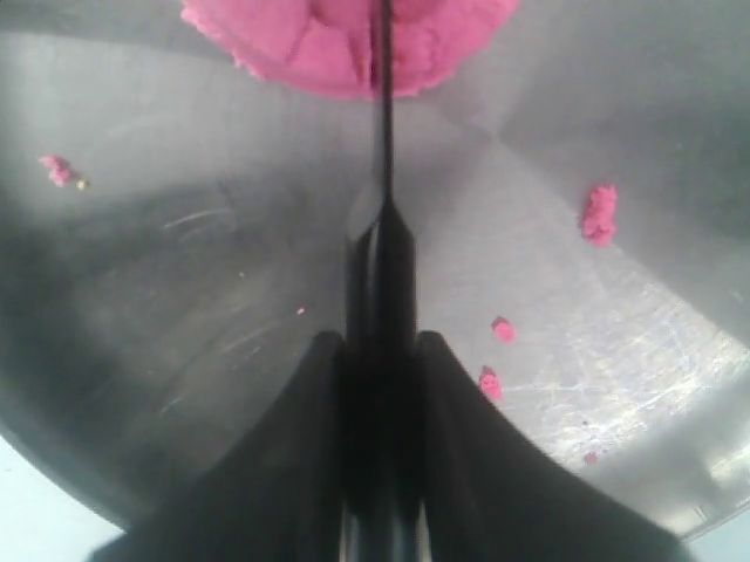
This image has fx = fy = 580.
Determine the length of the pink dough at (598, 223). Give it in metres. 0.015 metres
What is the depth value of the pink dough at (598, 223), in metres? 0.144 metres
